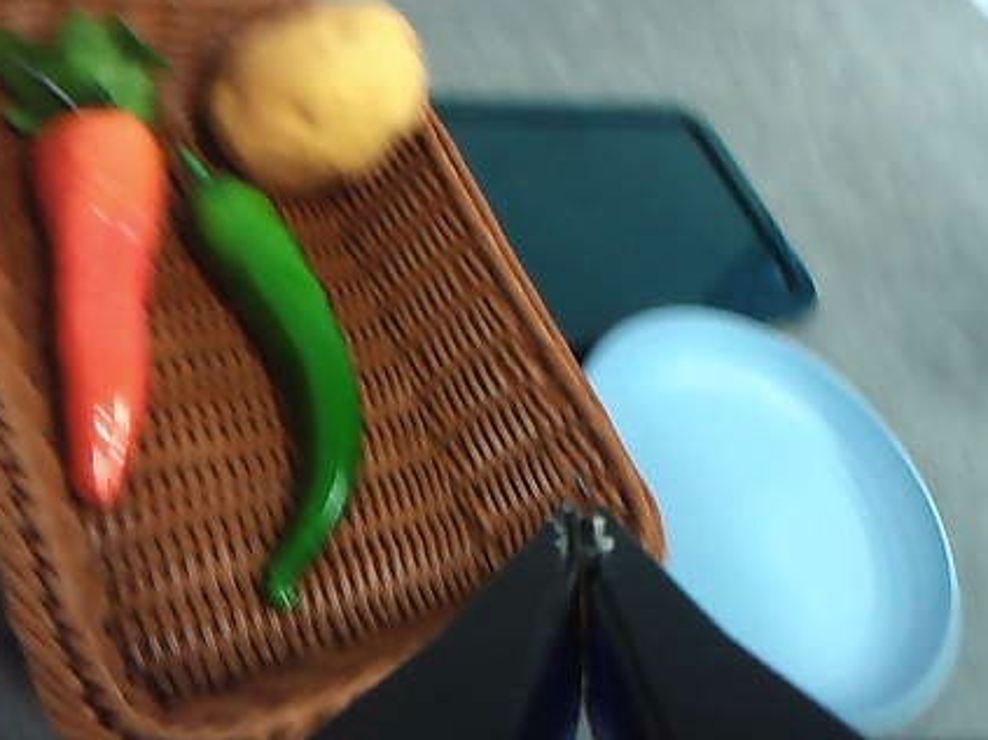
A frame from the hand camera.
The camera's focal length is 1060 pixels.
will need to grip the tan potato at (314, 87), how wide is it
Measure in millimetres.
85 millimetres
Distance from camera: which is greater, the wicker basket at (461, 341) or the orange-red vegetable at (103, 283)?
The wicker basket
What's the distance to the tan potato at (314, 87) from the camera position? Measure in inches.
15 inches
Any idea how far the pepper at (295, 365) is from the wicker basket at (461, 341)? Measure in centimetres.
7 centimetres
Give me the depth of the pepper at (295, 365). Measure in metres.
0.37 metres
